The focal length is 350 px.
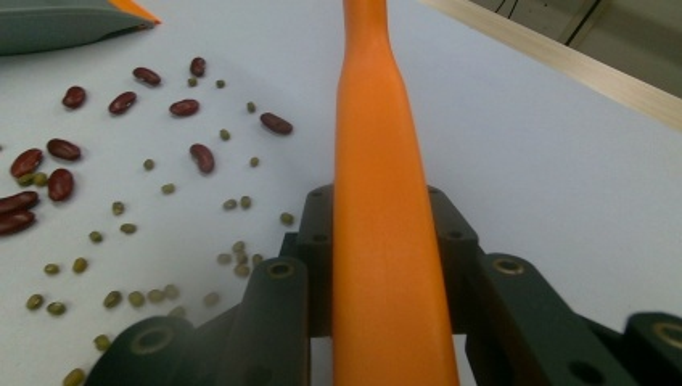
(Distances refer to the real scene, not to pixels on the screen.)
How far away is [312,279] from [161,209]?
0.093m

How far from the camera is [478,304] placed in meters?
0.071

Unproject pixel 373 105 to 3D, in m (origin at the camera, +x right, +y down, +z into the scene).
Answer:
(0.009, -0.023, 0.091)

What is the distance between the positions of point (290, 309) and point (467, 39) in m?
0.268

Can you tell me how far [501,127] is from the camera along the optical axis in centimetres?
20.6

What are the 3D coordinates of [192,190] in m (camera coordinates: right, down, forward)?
(-0.064, -0.001, 0.150)

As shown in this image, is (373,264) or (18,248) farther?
(18,248)

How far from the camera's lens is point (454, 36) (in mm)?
265

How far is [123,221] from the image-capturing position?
5.40 inches

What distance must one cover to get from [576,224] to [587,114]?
0.329 feet

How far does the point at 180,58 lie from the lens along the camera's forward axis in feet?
0.663

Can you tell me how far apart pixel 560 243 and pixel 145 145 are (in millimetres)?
199

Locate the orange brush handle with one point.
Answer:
(382, 200)

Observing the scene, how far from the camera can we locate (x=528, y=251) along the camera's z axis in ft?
0.513

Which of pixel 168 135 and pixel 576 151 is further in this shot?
pixel 576 151

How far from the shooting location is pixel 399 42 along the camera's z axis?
24.7cm

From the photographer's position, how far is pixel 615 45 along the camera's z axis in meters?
1.061

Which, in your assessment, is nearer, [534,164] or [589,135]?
[534,164]
